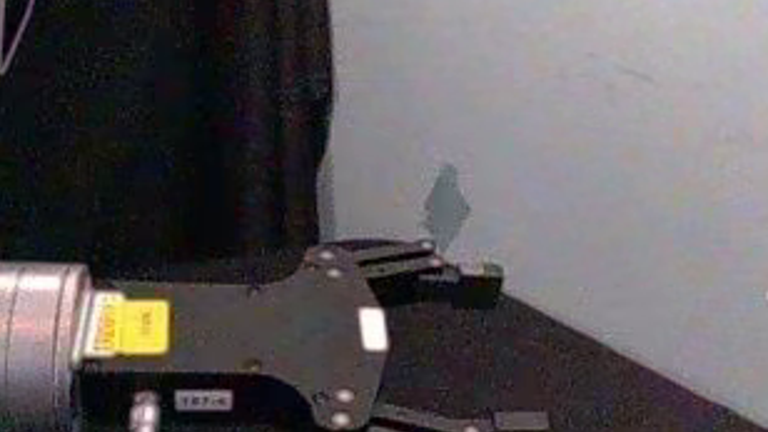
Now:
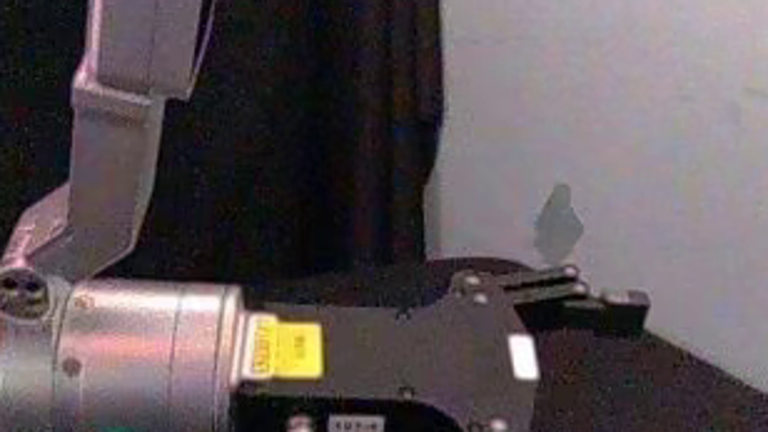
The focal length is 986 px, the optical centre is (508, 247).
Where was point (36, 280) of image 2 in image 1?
out of view
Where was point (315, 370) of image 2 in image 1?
[160, 346]
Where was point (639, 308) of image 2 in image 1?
[494, 280]
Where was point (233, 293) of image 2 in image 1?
[75, 271]
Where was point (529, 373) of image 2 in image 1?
[379, 344]
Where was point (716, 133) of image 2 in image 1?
[594, 113]
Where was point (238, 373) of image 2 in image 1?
[80, 351]
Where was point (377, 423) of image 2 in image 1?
[225, 397]
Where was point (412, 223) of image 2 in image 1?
[305, 202]
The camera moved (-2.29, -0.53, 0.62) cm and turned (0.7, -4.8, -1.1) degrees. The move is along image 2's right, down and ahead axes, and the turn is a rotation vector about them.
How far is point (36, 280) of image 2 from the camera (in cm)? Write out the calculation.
In image 1: out of view, so can't triangulate
Depth: about 27.3 cm
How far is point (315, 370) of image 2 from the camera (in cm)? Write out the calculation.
In image 1: (160, 346)
Lens distortion: small
Without the rotation = (160, 346) rotated by (-0.7, 4.8, 1.1) degrees = (248, 350)
Shift in x = 248 - 315 = -67 px
Pixels from centre = 248 - 508 = -260 px
Depth = (focal length * move right - pixels from centre * move ahead) / shift = (986 * (-2.29) - (-260) * 0.62) / (-67) = (-2257.94 - (-161.2)) / (-67) = -2096.74 / (-67) = 31.3 cm
